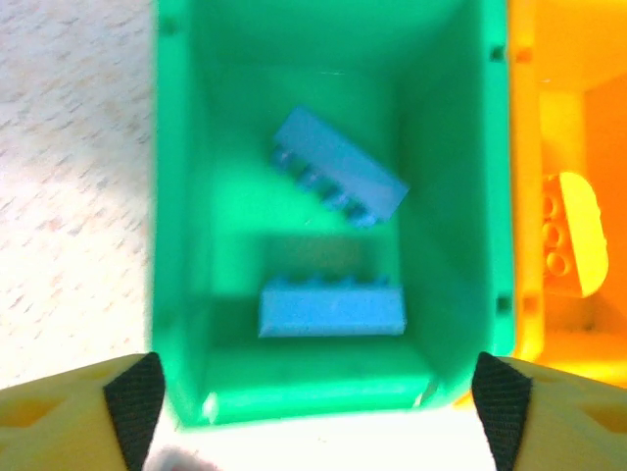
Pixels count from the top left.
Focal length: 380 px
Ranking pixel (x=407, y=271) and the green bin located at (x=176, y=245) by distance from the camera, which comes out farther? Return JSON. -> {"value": "pixel (x=407, y=271)"}
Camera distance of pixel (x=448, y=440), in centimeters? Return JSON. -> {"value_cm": 21.0}
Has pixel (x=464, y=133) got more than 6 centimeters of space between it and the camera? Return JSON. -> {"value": true}
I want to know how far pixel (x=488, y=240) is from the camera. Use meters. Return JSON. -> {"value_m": 0.132}
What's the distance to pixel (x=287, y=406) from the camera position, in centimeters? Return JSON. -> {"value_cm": 15.8}
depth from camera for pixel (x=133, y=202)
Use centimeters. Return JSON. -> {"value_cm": 18.6}
